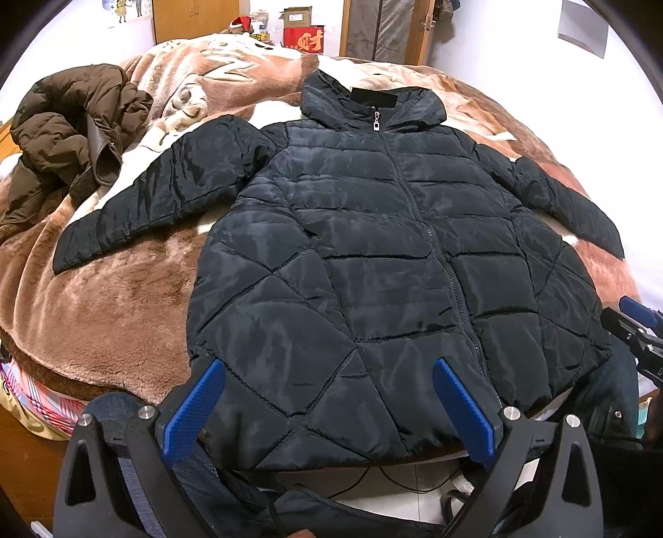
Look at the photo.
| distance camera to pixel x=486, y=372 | 19.1 centimeters |
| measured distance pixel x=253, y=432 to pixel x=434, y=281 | 20.6 centimeters |
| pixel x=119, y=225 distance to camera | 27.8 centimeters |
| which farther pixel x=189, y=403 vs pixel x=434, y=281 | pixel x=434, y=281 |
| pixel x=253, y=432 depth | 13.5 centimeters |
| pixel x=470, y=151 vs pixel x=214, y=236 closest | pixel x=214, y=236 |
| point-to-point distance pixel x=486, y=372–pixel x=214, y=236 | 28.1 centimeters |
